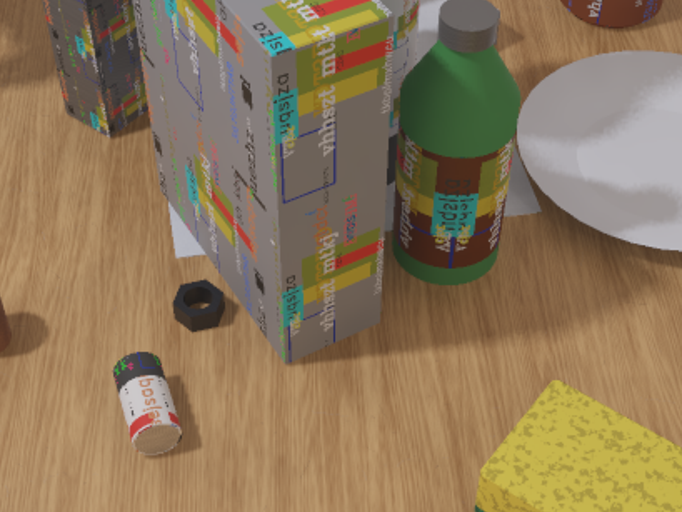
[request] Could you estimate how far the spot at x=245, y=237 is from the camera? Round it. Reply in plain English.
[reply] The distance from the camera to the spot at x=245, y=237 is 26 inches.
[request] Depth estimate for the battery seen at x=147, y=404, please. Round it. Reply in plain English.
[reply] The depth at the battery seen at x=147, y=404 is 25 inches.
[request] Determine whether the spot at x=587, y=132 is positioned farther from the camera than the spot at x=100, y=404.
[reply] yes
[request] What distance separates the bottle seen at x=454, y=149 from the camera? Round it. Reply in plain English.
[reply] The bottle seen at x=454, y=149 is at a depth of 25 inches.
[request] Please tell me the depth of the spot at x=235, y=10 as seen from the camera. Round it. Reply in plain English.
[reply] The camera sees the spot at x=235, y=10 at a depth of 22 inches.
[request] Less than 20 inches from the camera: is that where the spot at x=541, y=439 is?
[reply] no
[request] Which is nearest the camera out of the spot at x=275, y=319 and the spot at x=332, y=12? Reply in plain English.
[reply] Looking at the spot at x=275, y=319 and the spot at x=332, y=12, what sits nearer the lens is the spot at x=332, y=12.
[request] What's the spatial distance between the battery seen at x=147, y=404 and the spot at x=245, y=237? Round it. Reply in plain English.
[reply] In the real scene, the battery seen at x=147, y=404 and the spot at x=245, y=237 are separated by 4 inches, point to point.
